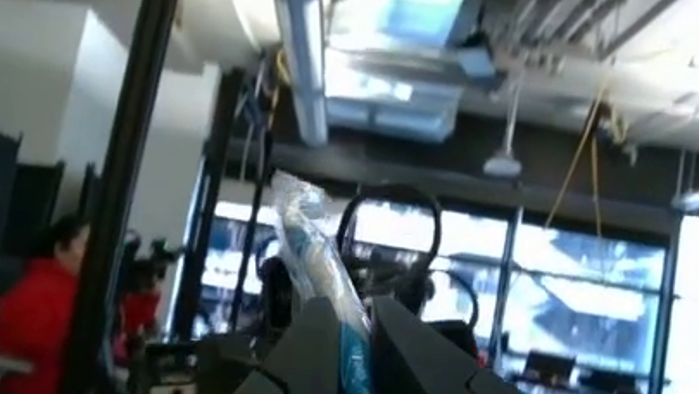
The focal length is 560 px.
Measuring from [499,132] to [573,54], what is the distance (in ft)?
3.463

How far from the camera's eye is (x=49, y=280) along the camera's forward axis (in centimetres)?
201.4

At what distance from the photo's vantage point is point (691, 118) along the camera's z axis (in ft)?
13.176

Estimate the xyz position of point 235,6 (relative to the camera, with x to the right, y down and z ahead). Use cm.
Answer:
(-72.6, -120.5, 358.1)

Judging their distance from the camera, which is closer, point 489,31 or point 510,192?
point 489,31

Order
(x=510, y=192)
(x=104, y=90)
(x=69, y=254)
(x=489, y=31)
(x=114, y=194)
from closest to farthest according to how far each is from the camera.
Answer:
(x=114, y=194) < (x=69, y=254) < (x=489, y=31) < (x=104, y=90) < (x=510, y=192)

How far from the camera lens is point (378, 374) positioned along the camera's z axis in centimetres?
8.8

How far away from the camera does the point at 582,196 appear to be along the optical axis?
4513 millimetres

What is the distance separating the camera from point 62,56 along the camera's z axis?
360.3 centimetres

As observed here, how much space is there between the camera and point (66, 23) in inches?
143.84

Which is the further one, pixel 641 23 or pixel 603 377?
pixel 603 377

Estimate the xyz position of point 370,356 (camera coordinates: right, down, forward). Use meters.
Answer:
(0.003, 0.026, 0.092)

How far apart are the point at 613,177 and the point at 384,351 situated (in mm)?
4916

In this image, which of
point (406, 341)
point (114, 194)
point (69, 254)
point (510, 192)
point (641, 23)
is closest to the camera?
point (406, 341)

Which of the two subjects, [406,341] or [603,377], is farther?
[603,377]

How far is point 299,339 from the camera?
83mm

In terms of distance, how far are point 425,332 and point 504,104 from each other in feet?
14.169

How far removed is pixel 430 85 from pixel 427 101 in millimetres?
286

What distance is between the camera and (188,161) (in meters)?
3.846

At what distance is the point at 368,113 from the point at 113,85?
191.6cm

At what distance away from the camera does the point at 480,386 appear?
7.0 cm

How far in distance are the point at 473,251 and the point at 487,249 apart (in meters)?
0.108

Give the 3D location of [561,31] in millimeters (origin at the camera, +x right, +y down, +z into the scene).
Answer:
(1218, -945, 3379)
